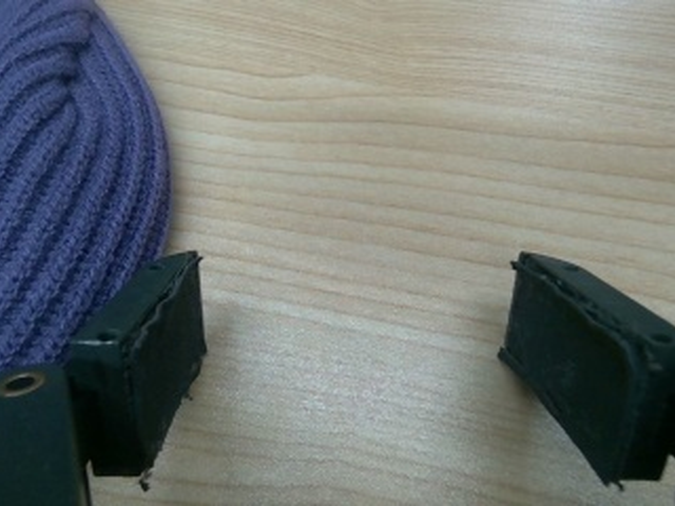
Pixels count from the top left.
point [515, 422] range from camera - 10 cm.
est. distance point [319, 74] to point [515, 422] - 11 cm.
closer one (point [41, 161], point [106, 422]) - Point [106, 422].
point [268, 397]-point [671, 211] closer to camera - Point [268, 397].
